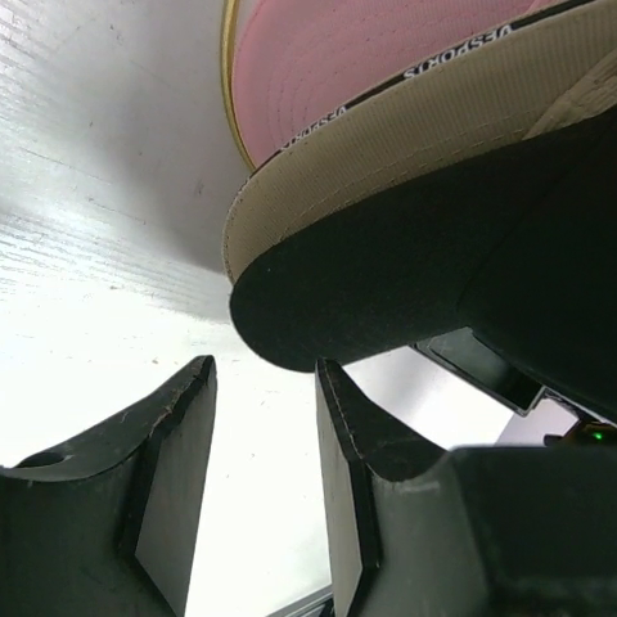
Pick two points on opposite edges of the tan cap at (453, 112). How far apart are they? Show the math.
Real size ≈ 2.2 cm
Edges: (429, 59), (474, 156)
Size in the image = √((474 - 429)² + (156 - 59)²) = 107 px
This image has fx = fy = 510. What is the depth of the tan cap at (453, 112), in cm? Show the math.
Depth = focal length × real size / size in the image = 510 × 2.2 / 107 = 10.5 cm
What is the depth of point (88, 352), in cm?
20.6
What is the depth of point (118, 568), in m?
0.07
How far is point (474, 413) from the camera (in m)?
0.66
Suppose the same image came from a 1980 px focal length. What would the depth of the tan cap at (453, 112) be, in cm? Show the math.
Depth = focal length × real size / size in the image = 1980 × 2.2 / 107 = 40.7 cm
